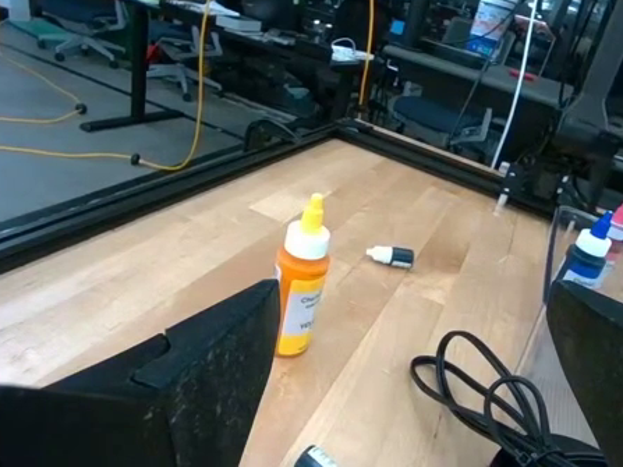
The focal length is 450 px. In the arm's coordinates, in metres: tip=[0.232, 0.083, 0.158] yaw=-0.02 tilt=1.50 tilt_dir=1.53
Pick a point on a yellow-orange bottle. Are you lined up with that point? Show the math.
Yellow-orange bottle: pixel (304, 262)
Where the gripper would land if lowered straight down: below the image
Offset right in the image ≈ -0.024 m
Offset up in the image ≈ 0.164 m
Image right, in the arm's axes = (cos(yaw), sin(yaw)) = (cos(-0.02), sin(-0.02)) = (1.000, -0.020)
Image up, in the arm's axes = (-sin(yaw), cos(yaw)) = (0.020, 1.000)
Move = offset right · image right + offset up · image up = -0.024 · (1.000, -0.020) + 0.164 · (0.020, 1.000) = (-0.021, 0.164) m
Goal = tip + move = (0.232, 0.083) + (-0.021, 0.164) = (0.211, 0.247) m
Distance to move = √((-0.021)² + 0.164²) = 0.165 m
Lined up (within 0.02 m)? 0.165 ≥ 0.02, so no
